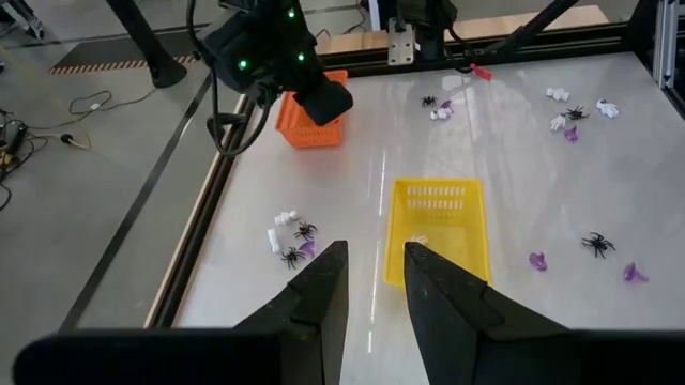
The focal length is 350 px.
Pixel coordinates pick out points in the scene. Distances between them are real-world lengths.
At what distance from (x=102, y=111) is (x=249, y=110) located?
2.47 m

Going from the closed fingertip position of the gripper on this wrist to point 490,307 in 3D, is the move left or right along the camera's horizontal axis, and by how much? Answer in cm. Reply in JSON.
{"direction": "right", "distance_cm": 1.7}

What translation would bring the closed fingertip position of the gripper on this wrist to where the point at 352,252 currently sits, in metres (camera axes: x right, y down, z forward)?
(0.000, 0.059, 0.366)

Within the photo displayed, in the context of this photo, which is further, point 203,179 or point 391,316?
point 203,179

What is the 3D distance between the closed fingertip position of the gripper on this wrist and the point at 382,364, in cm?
32.5

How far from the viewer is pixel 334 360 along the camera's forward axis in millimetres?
76

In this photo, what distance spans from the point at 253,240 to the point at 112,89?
291.1 centimetres

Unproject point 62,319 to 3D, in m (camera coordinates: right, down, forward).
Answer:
(-1.248, 0.544, 1.512)

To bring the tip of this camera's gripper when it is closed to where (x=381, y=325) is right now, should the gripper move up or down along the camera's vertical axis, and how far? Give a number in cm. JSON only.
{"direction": "down", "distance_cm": 13.5}

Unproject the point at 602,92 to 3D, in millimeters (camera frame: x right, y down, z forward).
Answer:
(428, -173, 572)

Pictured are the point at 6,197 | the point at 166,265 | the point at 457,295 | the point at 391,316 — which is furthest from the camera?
the point at 6,197

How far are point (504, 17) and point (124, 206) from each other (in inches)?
78.08

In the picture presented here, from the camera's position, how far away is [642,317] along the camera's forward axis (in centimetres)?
36.7

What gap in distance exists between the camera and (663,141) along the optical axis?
0.49 meters

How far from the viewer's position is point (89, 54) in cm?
317.2

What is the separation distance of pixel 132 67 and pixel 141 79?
0.27 m

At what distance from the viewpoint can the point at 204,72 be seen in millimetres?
2628

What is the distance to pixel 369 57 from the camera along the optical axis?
743mm

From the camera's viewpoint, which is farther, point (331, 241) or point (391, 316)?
point (331, 241)

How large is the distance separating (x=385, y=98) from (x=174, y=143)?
1890 mm

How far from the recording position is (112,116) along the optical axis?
2.47 meters

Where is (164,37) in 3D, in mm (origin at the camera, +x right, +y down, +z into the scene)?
(-1642, -1432, 3110)

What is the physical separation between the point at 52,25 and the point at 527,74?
489.3cm

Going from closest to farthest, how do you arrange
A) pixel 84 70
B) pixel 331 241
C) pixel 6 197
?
1. pixel 331 241
2. pixel 6 197
3. pixel 84 70

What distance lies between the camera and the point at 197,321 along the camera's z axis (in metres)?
0.45

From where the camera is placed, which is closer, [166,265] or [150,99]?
[166,265]

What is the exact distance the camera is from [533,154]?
0.52m
